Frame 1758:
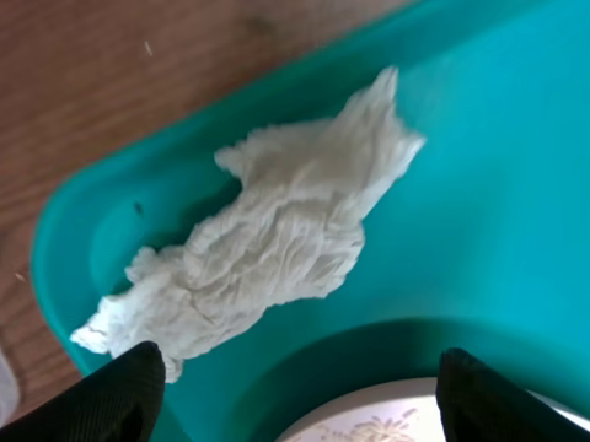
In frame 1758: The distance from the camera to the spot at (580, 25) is 12 centimeters.
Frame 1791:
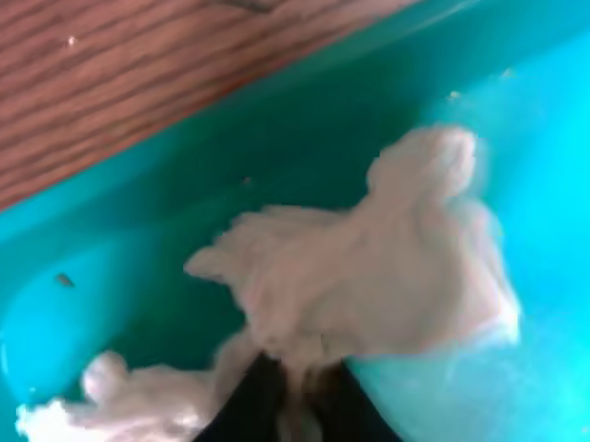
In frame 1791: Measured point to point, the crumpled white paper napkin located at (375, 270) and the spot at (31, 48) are 9 centimeters apart.
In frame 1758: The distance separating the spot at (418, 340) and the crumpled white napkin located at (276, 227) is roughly 7 centimeters.
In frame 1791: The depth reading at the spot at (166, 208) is 9 centimeters.
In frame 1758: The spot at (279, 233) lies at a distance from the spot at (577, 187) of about 10 centimeters.
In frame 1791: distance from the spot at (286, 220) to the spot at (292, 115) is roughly 2 centimeters
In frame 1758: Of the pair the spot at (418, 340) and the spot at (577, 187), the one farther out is the spot at (418, 340).
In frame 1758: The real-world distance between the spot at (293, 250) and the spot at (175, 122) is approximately 6 centimeters.
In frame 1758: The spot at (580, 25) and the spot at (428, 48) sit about 5 centimeters from each other.
